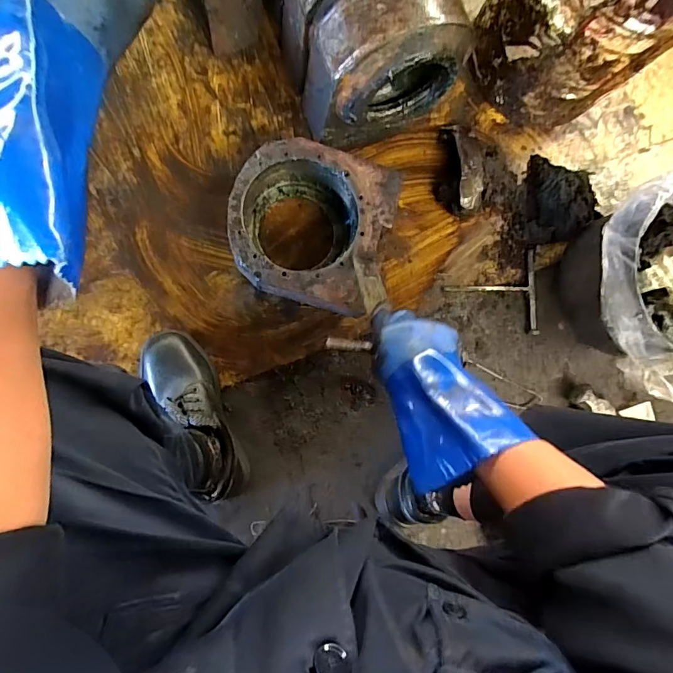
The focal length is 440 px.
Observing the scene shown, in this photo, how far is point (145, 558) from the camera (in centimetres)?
29.7

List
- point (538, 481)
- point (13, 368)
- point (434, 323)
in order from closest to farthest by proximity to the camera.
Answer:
point (13, 368), point (538, 481), point (434, 323)

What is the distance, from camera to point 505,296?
784 millimetres

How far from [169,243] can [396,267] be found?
372 millimetres

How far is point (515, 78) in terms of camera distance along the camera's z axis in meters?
0.725

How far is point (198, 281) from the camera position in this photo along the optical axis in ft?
2.291

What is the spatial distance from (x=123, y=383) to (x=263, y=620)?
179mm

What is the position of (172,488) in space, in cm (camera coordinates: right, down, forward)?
(-13.0, 12.1, 35.1)

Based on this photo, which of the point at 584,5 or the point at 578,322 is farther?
the point at 578,322

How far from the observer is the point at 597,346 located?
804 mm

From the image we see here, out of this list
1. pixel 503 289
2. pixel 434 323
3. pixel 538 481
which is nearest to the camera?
pixel 538 481

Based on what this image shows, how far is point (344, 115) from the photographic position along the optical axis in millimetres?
640

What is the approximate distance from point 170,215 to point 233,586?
0.563 meters

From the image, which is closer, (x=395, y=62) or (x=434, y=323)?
(x=434, y=323)

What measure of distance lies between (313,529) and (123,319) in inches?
18.48

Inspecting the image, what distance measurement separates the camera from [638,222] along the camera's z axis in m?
0.653

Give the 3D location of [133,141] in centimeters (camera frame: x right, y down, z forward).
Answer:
(-32.1, -30.8, 69.6)

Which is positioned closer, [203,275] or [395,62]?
[395,62]

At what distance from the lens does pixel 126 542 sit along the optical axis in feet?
0.941

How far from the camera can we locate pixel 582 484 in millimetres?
320

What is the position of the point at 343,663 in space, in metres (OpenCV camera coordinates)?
(0.004, 0.179, 0.242)

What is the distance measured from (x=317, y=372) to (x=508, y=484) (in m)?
0.412

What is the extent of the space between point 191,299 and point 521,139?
654 millimetres
